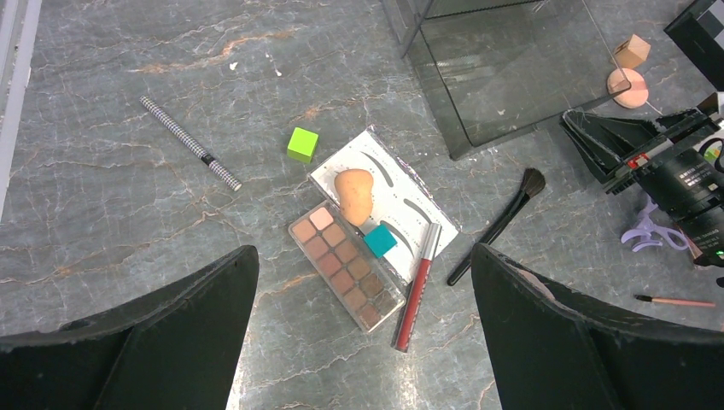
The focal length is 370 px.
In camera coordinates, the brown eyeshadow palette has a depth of 363 mm.
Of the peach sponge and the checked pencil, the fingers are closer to the peach sponge.
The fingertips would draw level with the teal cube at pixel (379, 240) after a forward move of 121 mm.
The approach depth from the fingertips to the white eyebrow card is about 192 mm.
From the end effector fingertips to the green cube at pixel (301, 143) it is 237 mm.
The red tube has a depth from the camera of 369 mm.
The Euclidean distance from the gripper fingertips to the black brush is 300 mm.
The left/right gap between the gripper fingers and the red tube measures 52 mm right.
